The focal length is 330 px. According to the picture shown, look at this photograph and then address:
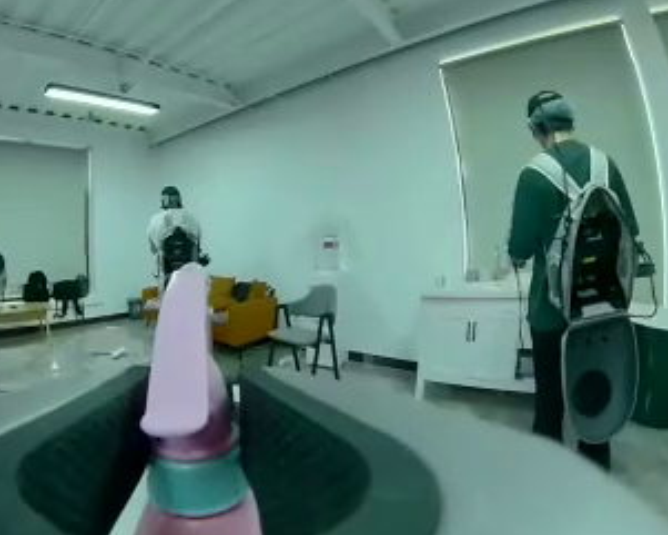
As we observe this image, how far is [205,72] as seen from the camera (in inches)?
119.66

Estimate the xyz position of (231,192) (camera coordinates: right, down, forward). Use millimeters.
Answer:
(-1255, -948, 4068)

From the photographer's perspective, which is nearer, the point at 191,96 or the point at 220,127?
the point at 191,96

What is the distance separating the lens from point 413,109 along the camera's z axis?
10.113 feet

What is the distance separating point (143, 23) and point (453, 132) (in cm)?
286.1

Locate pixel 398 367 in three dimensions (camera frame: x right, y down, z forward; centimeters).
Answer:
(63.2, 94.4, 341.4)

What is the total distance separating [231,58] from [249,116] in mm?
978

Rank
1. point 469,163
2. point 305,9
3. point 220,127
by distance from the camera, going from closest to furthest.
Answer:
point 305,9, point 469,163, point 220,127

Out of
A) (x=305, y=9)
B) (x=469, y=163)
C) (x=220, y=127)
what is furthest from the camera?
(x=220, y=127)

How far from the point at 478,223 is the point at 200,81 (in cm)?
312.4

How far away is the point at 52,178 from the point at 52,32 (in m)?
2.567

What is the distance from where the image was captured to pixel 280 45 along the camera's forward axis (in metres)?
2.829

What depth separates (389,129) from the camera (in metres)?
3.196

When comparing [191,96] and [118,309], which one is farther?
[118,309]

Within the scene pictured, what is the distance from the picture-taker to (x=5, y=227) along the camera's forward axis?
2934 millimetres

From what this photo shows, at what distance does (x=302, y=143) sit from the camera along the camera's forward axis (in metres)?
3.582

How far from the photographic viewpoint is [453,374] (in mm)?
2624

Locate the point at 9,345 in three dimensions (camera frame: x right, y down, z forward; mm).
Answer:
(-3599, 1151, 2732)

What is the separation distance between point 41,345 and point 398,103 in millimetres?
4770

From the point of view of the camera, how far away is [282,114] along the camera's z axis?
3.629m

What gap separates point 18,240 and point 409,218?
4.774 m

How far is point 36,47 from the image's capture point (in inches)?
60.63

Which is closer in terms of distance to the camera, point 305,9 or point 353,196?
point 305,9
